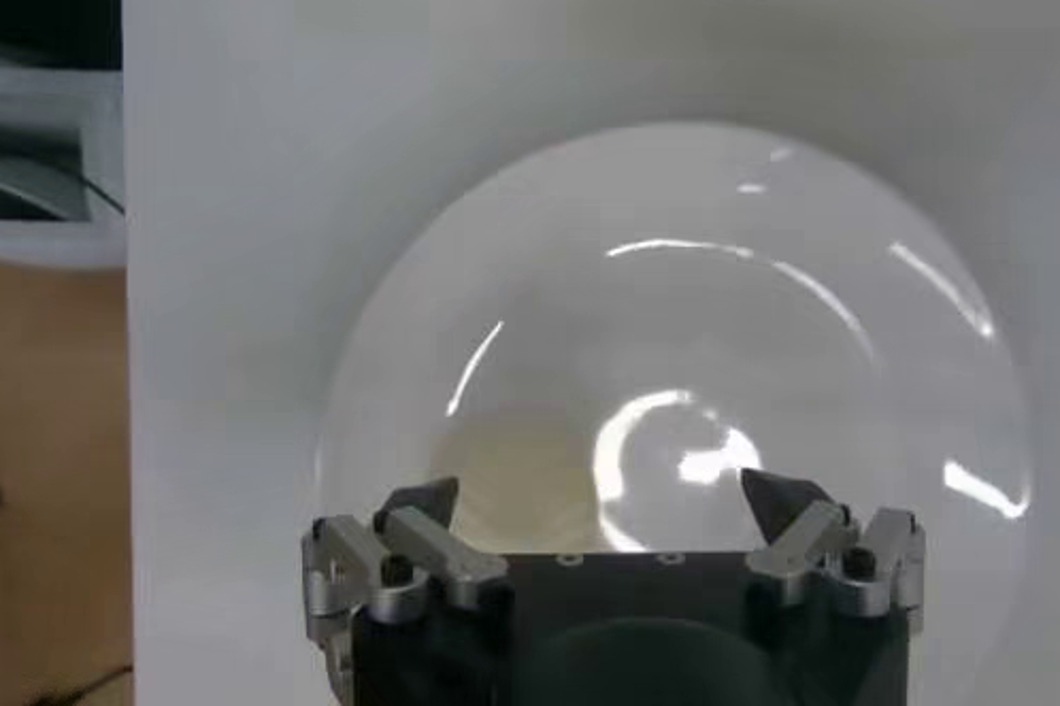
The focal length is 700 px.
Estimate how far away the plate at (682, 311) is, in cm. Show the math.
Physical size ≈ 30.0 cm
Edges: (390, 272), (1029, 476)
Size in the image = √((1029 - 390)² + (476 - 272)²) = 671 px
Distance from the camera = focal length × physical size / size in the image = 700 × 30.0 / 671 = 31.3 cm
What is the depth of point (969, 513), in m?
0.32
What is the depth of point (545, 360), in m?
0.31
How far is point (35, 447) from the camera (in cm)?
100.5
